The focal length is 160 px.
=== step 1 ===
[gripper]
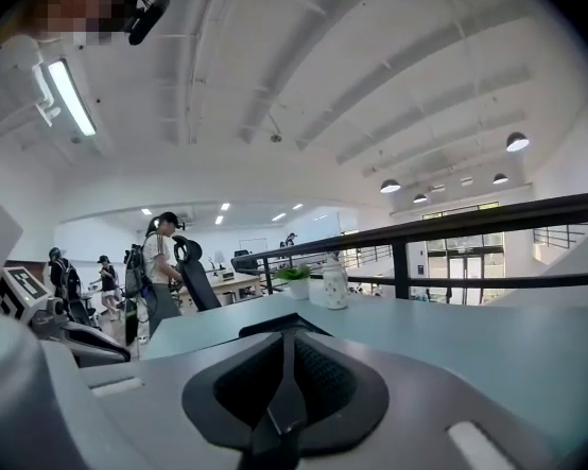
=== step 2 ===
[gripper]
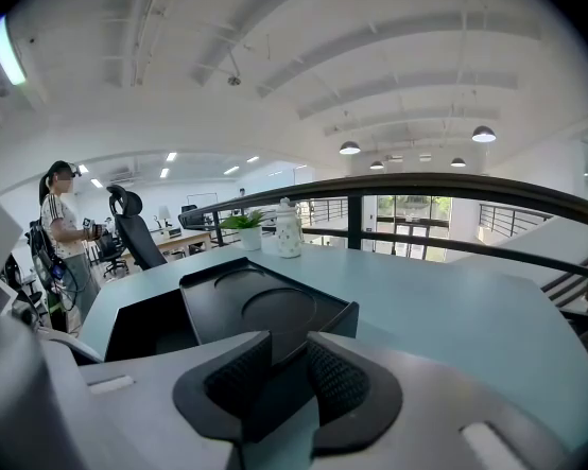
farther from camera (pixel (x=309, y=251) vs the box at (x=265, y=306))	pixel (x=309, y=251)
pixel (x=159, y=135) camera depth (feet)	6.5
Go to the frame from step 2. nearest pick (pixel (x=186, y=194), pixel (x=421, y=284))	pixel (x=421, y=284)
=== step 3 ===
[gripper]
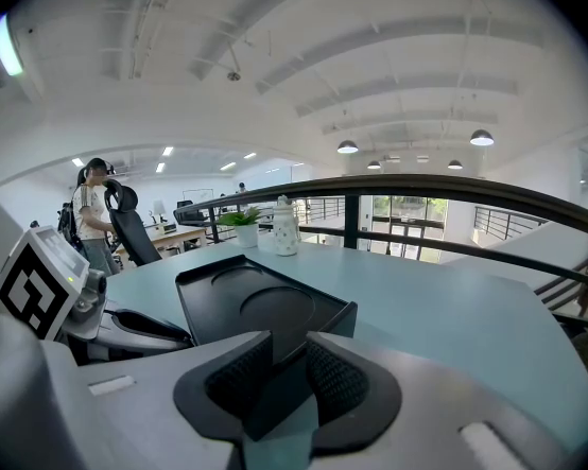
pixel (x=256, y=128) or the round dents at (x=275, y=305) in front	round dents at (x=275, y=305)
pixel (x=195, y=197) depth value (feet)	15.6
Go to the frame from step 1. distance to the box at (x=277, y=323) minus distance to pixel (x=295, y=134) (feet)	-10.7
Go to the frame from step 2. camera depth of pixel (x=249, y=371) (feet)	0.2
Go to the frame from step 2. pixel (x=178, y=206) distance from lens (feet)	14.6
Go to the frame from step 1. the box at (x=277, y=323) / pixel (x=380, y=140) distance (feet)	15.8
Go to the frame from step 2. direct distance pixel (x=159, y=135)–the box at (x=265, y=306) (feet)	11.0
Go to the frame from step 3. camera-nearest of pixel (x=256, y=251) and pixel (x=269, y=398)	pixel (x=269, y=398)
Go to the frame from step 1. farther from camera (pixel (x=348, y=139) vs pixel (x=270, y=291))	pixel (x=348, y=139)
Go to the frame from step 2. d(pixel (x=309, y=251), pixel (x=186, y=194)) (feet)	18.0
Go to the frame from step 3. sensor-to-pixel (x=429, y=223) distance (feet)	14.8
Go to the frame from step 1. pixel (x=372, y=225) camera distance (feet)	18.0
